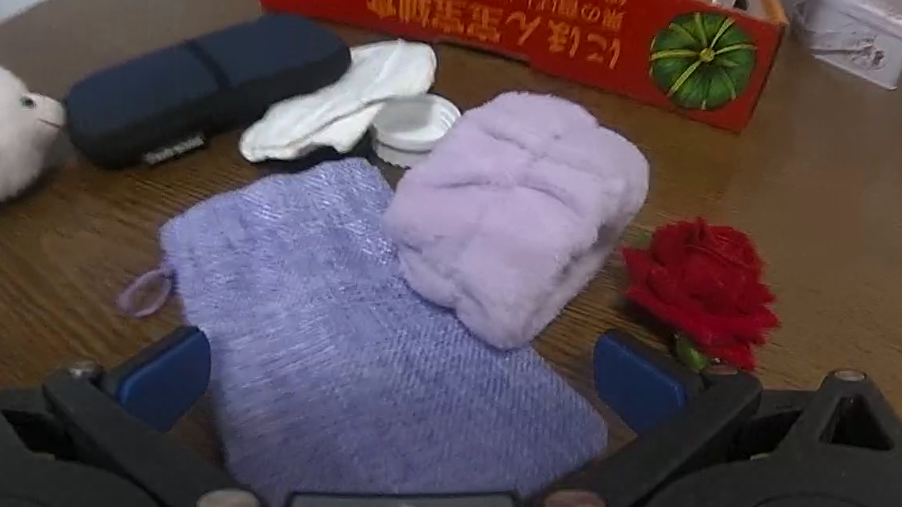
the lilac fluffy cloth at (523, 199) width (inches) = 2.5
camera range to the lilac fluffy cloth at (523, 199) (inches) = 6.2
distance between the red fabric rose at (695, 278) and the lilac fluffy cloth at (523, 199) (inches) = 2.6
